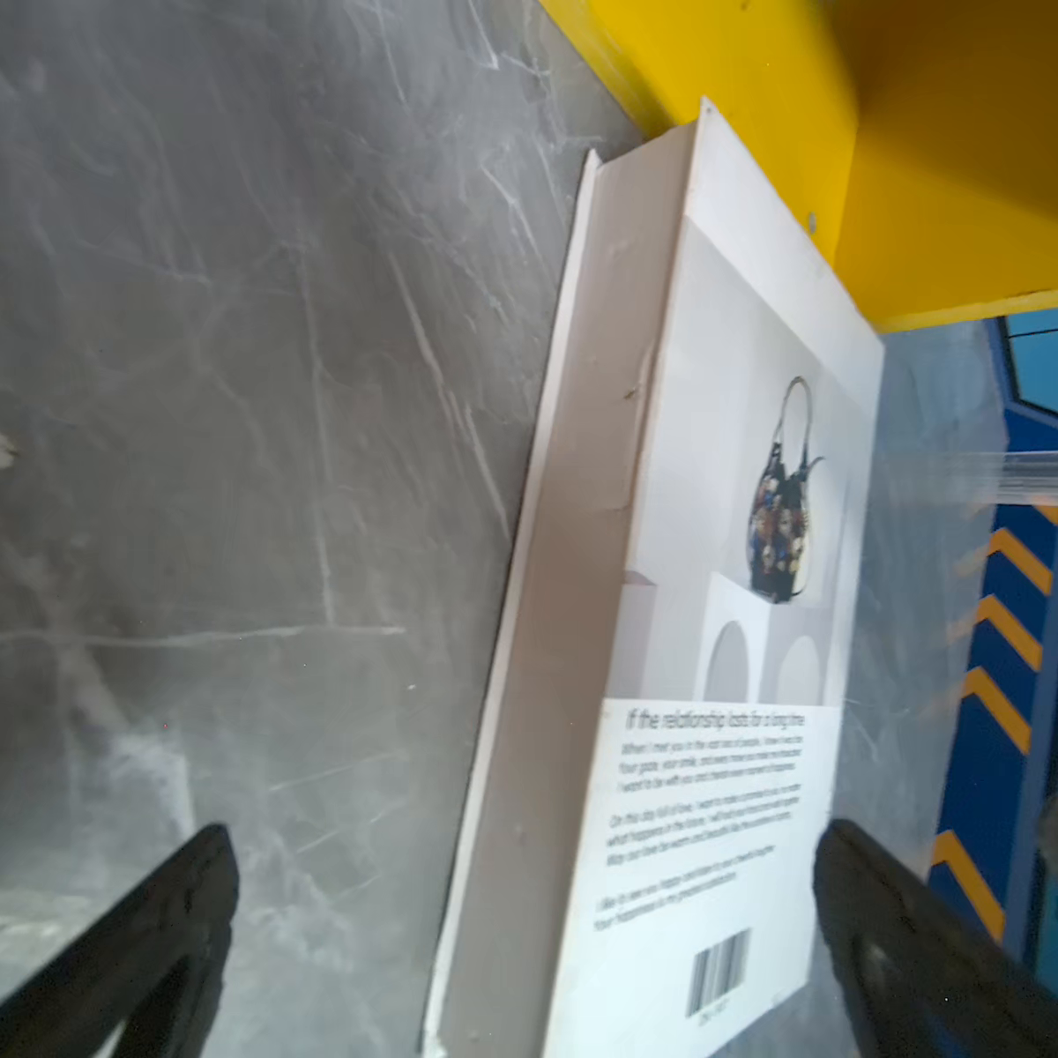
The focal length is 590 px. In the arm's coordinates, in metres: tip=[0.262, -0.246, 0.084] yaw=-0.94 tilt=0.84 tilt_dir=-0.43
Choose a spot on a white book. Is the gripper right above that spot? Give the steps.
White book: pixel (629, 935)
Where the gripper would land: (319, 723)
Gap right in the picture ≈ 0.065 m
Gap up in the picture ≈ -0.061 m
Picture right, in the arm's axes = (cos(yaw), sin(yaw)) = (cos(-0.94), sin(-0.94)) = (0.590, -0.808)
Picture up, in the arm's axes = (-sin(yaw), cos(yaw)) = (0.808, 0.590)
Move = gap right · picture right + gap up · picture up = 0.065 · (0.590, -0.808) + (-0.061) · (0.808, 0.590) = (-0.011, -0.089) m
New position = tip + move = (0.262, -0.246) + (-0.011, -0.089) = (0.251, -0.335) m
Length of the move = √((-0.011)² + (-0.089)²) = 0.090 m
Lined up (within 0.02 m)? 0.090 ≥ 0.02, so no
